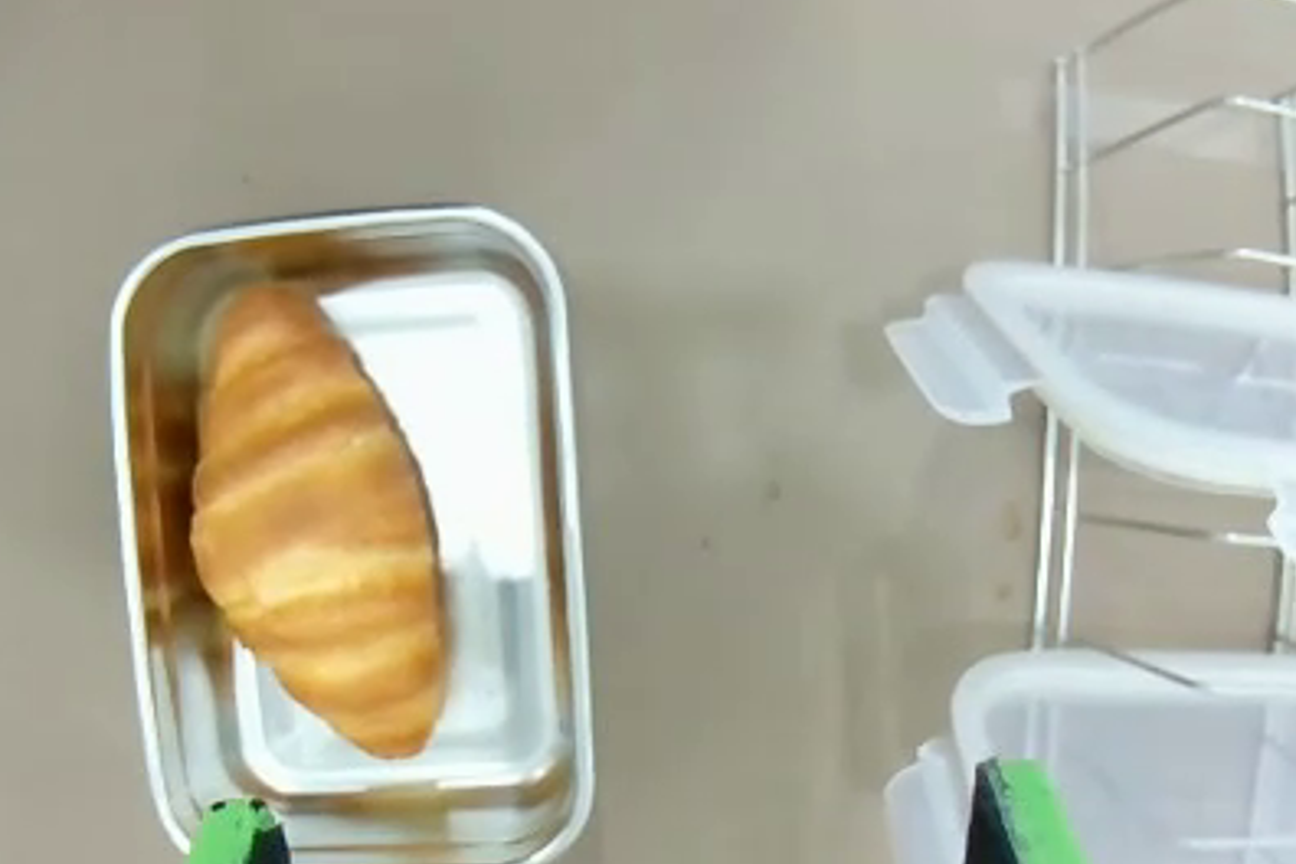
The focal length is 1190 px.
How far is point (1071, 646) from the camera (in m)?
0.373
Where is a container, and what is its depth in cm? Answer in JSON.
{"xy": [446, 299], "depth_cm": 36.2}
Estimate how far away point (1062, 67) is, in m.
0.354
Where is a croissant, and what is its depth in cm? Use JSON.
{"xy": [315, 525], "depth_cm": 32.3}
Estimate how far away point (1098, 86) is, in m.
0.355
